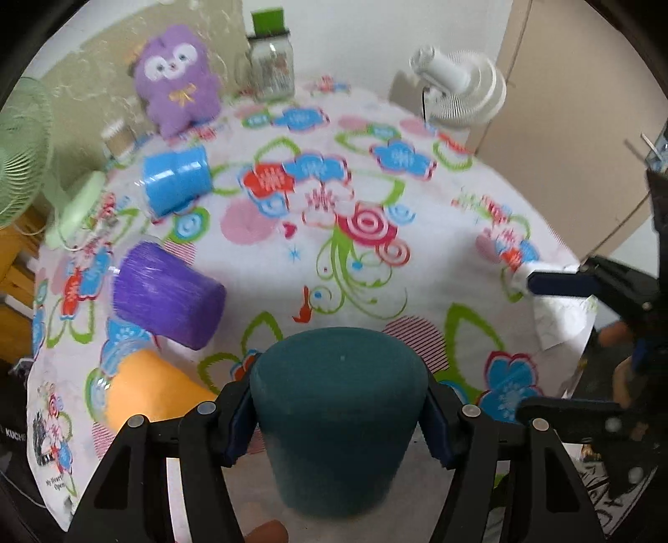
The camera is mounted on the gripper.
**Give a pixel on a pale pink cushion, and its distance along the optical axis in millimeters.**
pale pink cushion not visible

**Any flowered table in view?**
yes

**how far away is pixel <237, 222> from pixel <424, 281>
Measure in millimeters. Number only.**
183

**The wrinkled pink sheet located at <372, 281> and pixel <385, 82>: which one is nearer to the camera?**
not in this picture

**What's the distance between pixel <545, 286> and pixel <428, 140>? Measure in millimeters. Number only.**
278

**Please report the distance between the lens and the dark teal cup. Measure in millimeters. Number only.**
72

